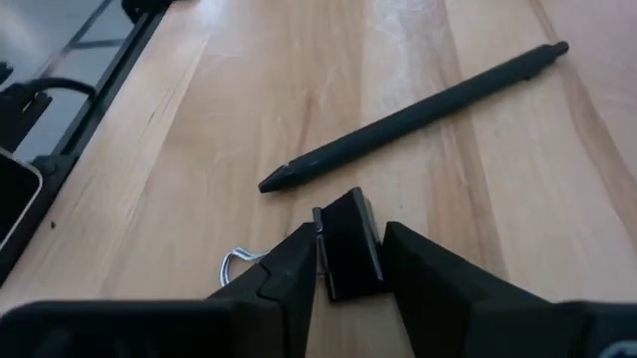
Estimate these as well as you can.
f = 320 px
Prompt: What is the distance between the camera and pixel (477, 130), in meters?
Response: 0.108 meters

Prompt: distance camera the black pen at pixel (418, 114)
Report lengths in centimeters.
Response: 10.9 centimeters

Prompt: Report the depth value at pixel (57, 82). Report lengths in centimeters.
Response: 14.2 centimeters

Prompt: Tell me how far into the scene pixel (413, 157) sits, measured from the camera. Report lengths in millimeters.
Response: 106 millimeters

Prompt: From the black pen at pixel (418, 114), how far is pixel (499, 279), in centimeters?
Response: 6.1 centimeters

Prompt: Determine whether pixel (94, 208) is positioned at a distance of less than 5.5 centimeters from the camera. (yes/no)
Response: No

